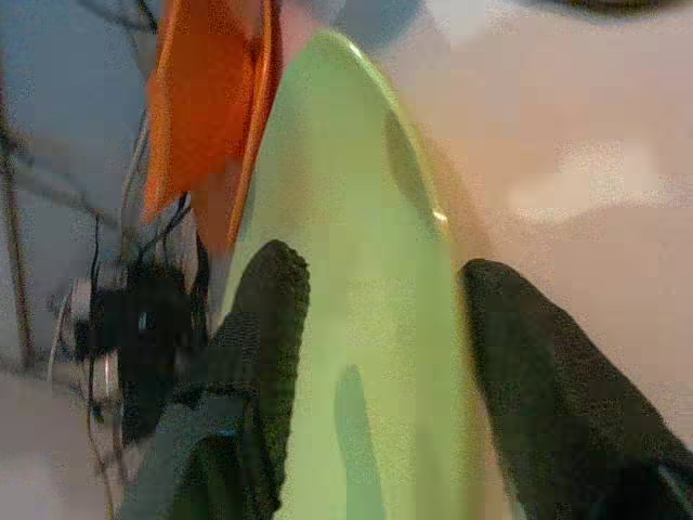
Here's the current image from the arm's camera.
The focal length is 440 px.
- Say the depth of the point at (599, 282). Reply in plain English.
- The distance between the lens and the point at (599, 282) is 74 millimetres.
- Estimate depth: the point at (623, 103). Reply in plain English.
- The point at (623, 103) has a depth from the camera of 73 millimetres.
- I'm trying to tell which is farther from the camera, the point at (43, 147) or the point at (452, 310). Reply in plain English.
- Between the point at (43, 147) and the point at (452, 310), the object deeper in the scene is the point at (43, 147).
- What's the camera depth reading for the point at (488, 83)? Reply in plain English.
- The photo places the point at (488, 83) at a depth of 98 millimetres.
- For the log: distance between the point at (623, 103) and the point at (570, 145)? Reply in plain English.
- As the crow flies, the point at (623, 103) to the point at (570, 145) is 11 millimetres.
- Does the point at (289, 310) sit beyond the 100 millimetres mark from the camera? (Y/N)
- N.
